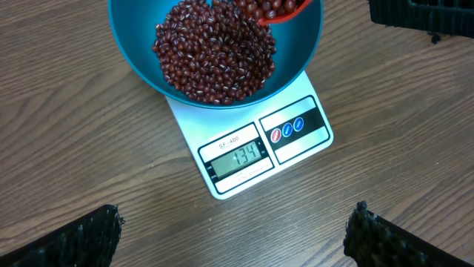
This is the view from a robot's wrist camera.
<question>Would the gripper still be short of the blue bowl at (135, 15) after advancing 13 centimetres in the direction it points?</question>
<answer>yes</answer>
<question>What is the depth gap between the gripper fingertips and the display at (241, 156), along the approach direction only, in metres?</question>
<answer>It's 0.152 metres.</answer>
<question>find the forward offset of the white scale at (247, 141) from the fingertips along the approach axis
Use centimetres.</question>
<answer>Around 16.0 centimetres to go.</answer>
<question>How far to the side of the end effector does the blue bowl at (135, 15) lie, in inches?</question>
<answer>Best guess: 3.5 inches left.</answer>
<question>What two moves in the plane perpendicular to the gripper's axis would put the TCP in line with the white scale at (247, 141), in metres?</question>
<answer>Move the gripper 0.011 metres right and 0.049 metres down.</answer>
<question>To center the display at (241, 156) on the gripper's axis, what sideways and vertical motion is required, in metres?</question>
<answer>In the gripper's frame, pointing the fingers straight at the display at (241, 156) calls for a shift of 0.004 metres right and 0.064 metres down.</answer>
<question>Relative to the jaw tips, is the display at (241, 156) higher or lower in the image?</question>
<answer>In the image, the display at (241, 156) appears higher than the jaw tips.</answer>
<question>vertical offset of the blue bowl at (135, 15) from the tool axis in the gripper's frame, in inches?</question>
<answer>For the arm to point straight at the blue bowl at (135, 15), its up/down shift in the tool frame is 2.9 inches up.</answer>
